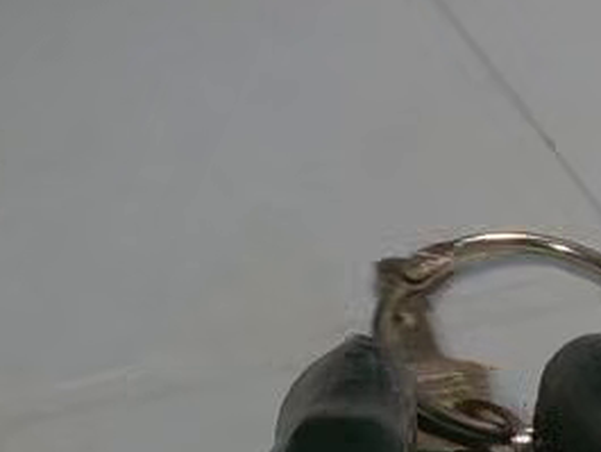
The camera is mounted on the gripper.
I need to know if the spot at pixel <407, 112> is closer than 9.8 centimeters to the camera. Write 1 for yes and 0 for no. 0
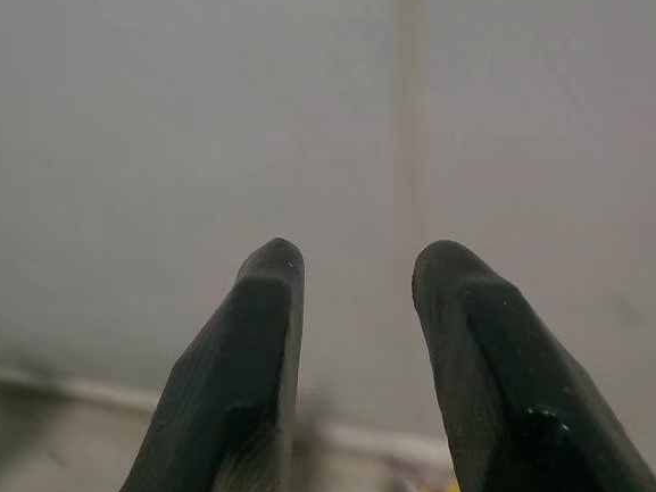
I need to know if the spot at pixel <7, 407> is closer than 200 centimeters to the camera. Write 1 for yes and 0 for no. 1
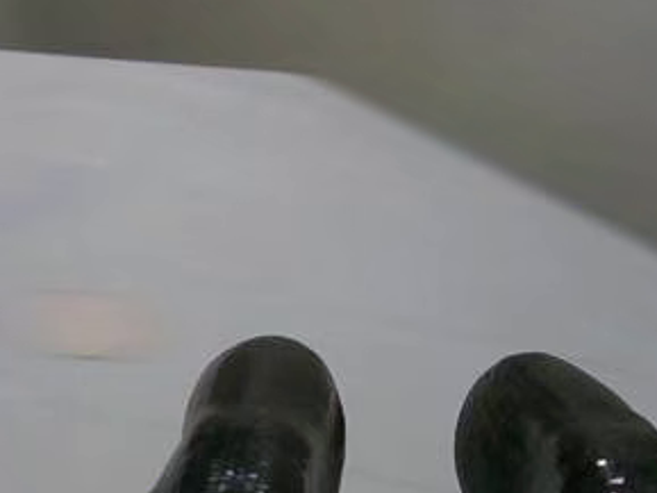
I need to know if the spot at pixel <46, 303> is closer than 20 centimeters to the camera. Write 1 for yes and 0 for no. 0
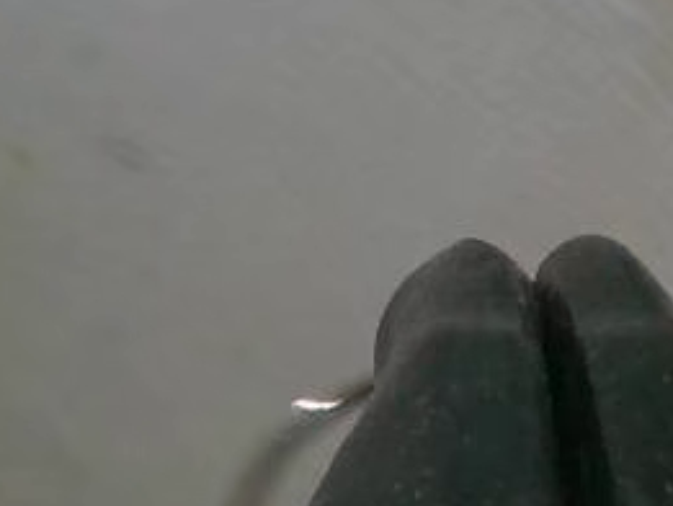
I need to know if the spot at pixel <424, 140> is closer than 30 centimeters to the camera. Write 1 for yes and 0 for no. 0
